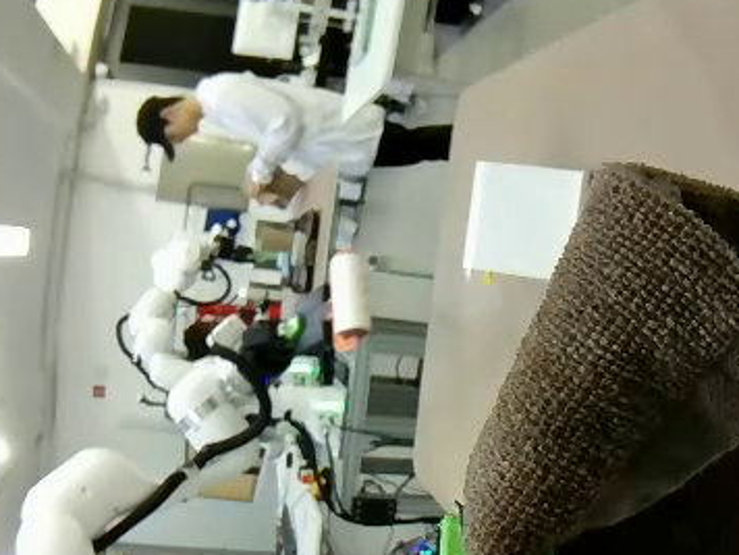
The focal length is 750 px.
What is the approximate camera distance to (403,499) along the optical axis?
7.901ft

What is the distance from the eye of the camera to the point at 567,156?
747mm

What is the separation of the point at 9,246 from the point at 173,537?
9.192 feet

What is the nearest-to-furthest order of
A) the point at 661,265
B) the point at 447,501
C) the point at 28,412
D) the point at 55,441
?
the point at 661,265 < the point at 447,501 < the point at 28,412 < the point at 55,441

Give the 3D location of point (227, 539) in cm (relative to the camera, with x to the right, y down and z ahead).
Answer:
(-120.2, 210.5, 589.5)

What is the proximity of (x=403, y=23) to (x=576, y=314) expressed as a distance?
1.80 m

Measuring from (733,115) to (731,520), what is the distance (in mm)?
431

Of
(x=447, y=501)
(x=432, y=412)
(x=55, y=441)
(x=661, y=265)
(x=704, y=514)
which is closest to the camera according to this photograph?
(x=661, y=265)

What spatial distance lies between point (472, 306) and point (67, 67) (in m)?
5.04

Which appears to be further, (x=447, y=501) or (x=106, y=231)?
(x=106, y=231)

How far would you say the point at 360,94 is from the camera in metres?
2.07

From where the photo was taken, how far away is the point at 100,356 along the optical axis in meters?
5.69

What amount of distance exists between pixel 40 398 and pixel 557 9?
4.37 metres

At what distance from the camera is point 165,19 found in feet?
19.22

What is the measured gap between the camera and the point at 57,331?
5.60 meters

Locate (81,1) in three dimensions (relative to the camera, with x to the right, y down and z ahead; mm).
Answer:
(-2233, -2109, 5288)

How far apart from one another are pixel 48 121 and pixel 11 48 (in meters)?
1.07

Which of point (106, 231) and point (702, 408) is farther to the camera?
point (106, 231)

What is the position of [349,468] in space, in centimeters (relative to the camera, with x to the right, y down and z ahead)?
(-7.0, 60.1, 235.7)

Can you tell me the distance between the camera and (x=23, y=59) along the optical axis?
4062 millimetres

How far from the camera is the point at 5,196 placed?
4138mm

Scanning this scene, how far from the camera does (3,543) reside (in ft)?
13.70
